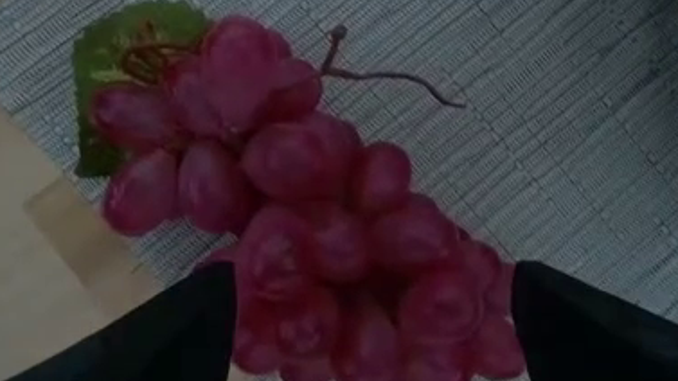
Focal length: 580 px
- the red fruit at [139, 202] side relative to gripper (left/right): left
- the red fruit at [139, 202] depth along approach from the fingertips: 0.033 meters
